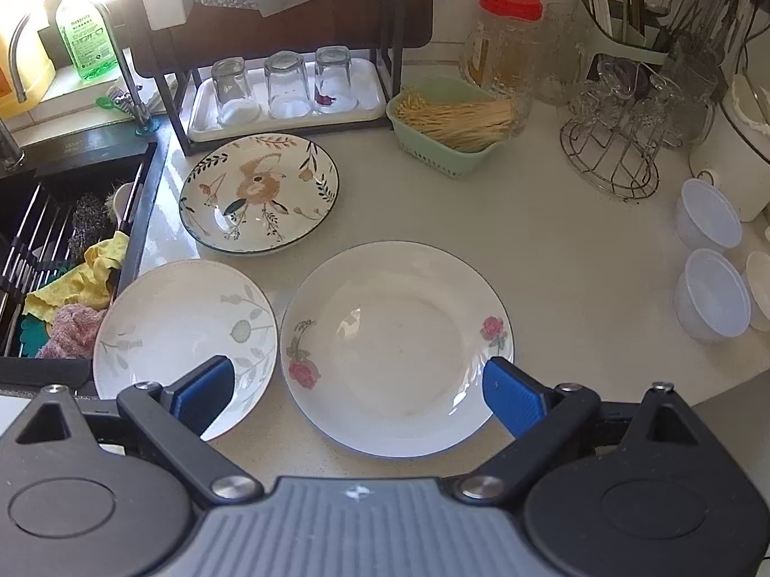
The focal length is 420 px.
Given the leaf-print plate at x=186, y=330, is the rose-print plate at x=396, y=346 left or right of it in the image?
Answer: right
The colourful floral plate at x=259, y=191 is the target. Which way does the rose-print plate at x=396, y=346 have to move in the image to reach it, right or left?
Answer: left
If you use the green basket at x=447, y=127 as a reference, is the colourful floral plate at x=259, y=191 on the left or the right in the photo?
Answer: left
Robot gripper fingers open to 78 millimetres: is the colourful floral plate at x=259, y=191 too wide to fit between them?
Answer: Yes
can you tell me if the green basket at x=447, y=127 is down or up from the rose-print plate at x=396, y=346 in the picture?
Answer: up
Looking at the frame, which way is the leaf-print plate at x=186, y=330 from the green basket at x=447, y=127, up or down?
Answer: down
